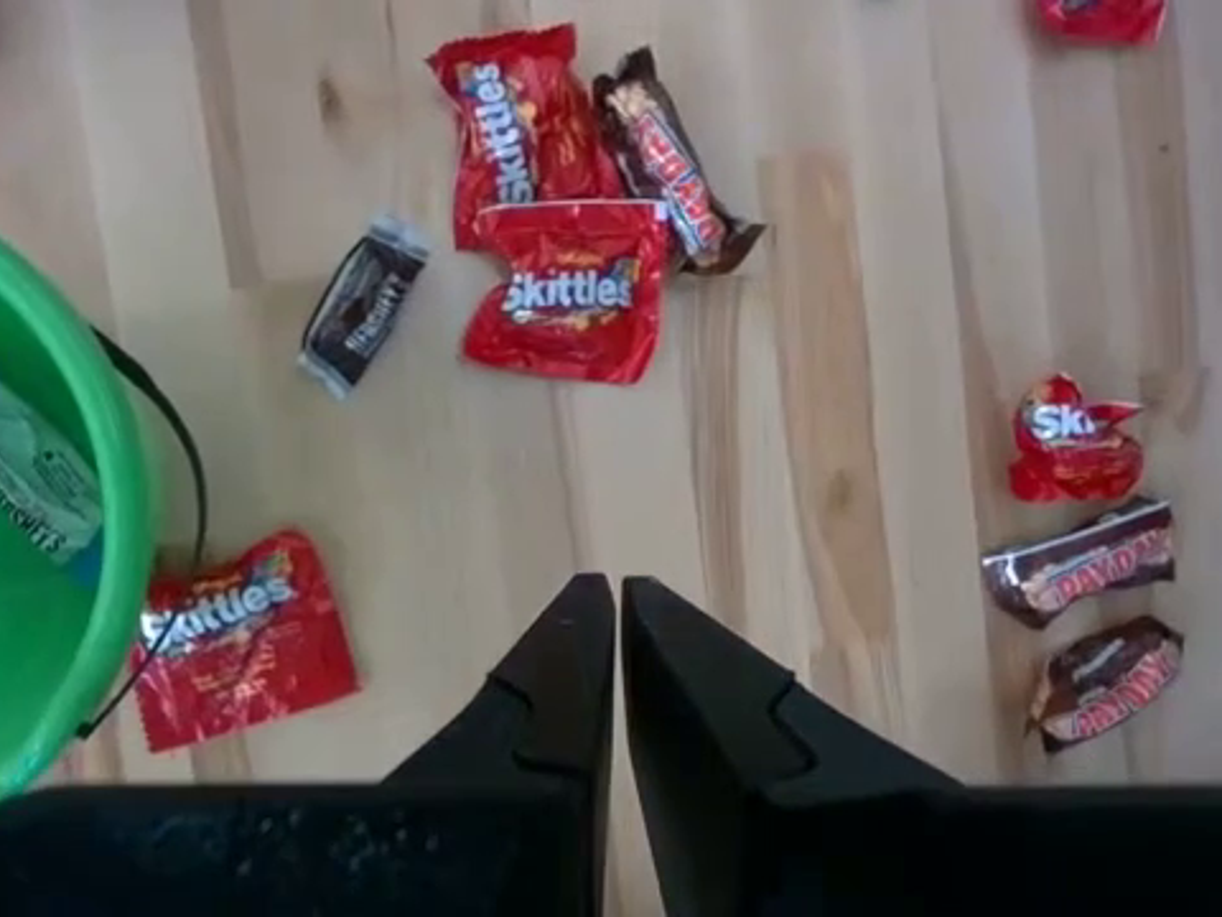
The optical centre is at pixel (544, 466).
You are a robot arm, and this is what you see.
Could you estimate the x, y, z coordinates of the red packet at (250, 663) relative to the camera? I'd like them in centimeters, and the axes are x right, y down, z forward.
[-11.5, 7.7, 32.2]

